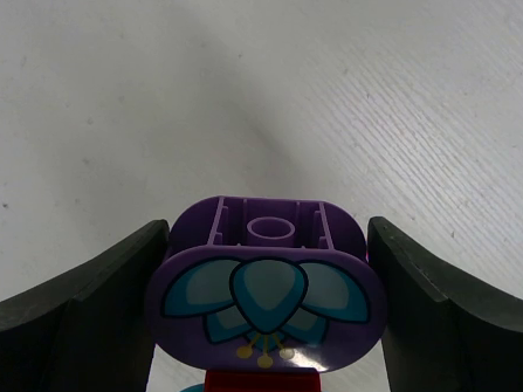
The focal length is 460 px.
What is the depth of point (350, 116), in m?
0.22
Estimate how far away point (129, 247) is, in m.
0.12
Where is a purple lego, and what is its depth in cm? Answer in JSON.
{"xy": [265, 283], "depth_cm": 11.4}
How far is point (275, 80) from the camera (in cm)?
22.2
